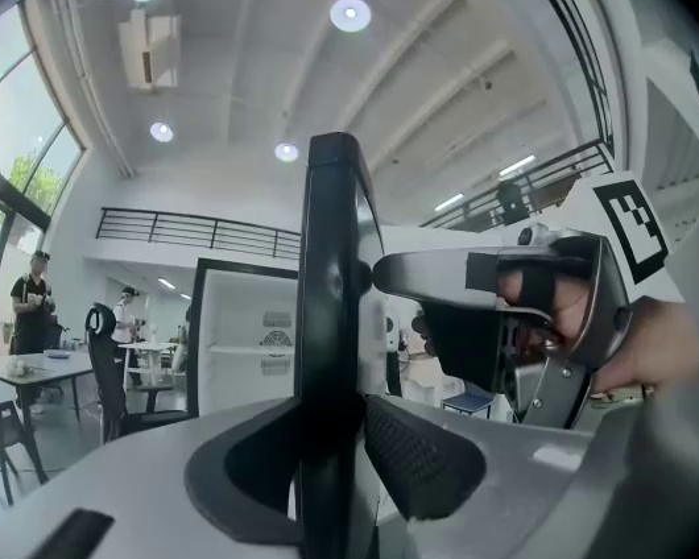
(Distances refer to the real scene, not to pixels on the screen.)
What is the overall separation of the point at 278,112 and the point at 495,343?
19.473ft

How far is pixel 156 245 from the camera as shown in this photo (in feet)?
10.865

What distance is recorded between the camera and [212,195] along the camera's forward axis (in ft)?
13.662

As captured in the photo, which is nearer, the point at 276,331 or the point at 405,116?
the point at 276,331

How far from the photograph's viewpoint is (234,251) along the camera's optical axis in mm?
4242

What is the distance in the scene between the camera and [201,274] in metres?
0.324

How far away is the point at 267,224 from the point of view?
4.786 m

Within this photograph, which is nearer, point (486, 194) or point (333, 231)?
point (333, 231)

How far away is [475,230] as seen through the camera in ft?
11.989

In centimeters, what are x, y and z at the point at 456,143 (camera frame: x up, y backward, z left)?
(377.0, -463.6, -296.1)

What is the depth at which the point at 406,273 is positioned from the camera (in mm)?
131

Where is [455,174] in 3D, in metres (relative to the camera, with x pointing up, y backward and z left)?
(3.312, -5.583, -3.329)

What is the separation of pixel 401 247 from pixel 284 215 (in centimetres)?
346.8

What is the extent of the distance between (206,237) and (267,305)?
185.10 inches

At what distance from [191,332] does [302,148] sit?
6.311m

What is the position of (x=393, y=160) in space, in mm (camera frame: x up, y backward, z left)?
(3508, -5409, -1314)

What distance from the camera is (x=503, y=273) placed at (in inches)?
3.72

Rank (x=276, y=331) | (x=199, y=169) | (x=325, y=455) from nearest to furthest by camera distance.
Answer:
1. (x=325, y=455)
2. (x=276, y=331)
3. (x=199, y=169)

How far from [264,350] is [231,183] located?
5494 millimetres

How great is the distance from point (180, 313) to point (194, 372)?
629.0 cm

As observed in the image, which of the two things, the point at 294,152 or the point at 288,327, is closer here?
the point at 288,327

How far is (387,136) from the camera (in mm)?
4848

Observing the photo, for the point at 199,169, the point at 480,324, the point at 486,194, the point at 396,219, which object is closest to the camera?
the point at 480,324
